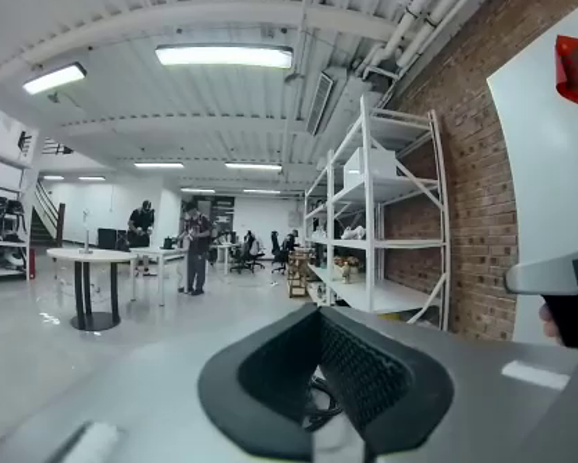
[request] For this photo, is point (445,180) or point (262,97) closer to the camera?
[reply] point (445,180)
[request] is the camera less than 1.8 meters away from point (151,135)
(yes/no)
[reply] no
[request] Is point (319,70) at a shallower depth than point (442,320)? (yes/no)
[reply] no
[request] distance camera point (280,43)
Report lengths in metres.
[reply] 1.61 meters
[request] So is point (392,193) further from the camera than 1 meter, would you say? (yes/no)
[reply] yes
